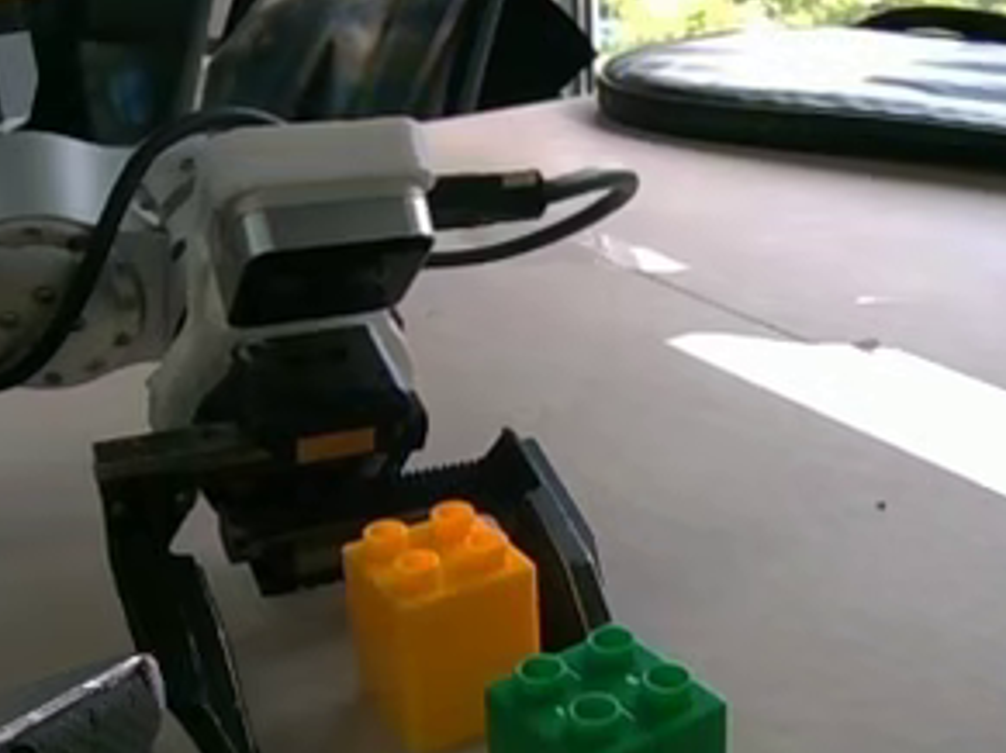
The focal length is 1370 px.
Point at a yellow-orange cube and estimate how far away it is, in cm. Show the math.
Pixel: (444, 595)
Edge pixels: (423, 523), (477, 738)
Apparent size = sqrt((477 - 423)**2 + (738 - 523)**2) = 222 px
Real size ~ 4.6 cm
Distance from the camera = focal length * real size / apparent size = 1370 * 4.6 / 222 = 28.4 cm
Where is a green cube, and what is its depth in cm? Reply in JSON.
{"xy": [603, 734], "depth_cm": 22.6}
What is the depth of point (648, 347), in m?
0.477
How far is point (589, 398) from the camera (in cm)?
44.0
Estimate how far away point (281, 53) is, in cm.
99.6
